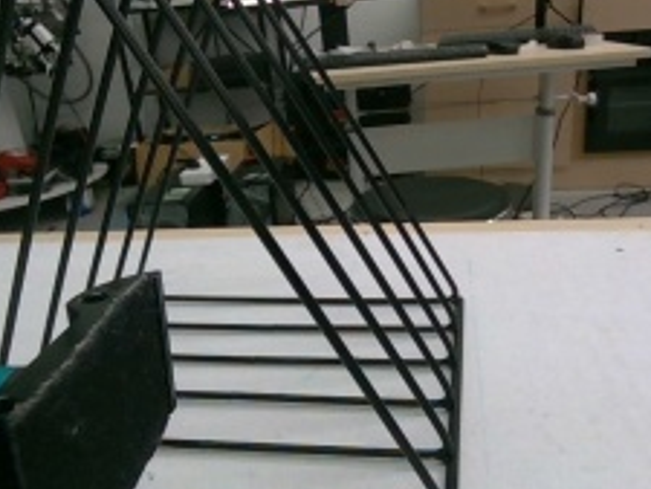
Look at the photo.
From the viewpoint of this photo, the spot at pixel (473,296) is 13.6 inches away.
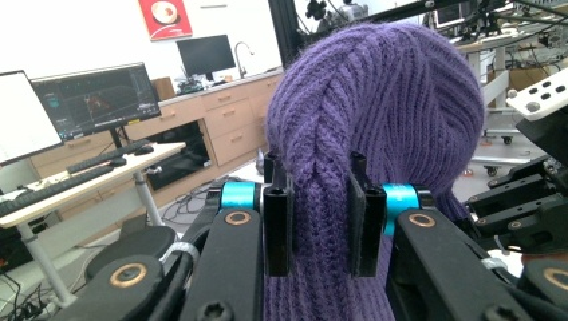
From the viewpoint of this photo, the spot at pixel (215,36) is 126.6 inches away.
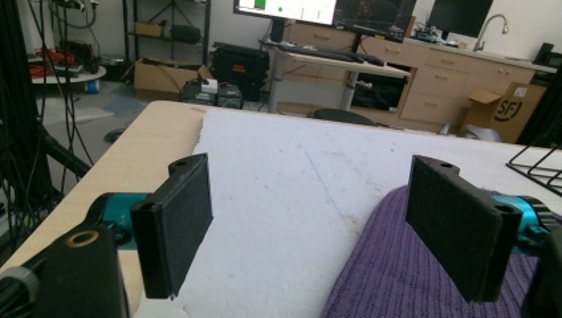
From the viewpoint of this photo, the spot at pixel (387,20) is 73.9 inches away.
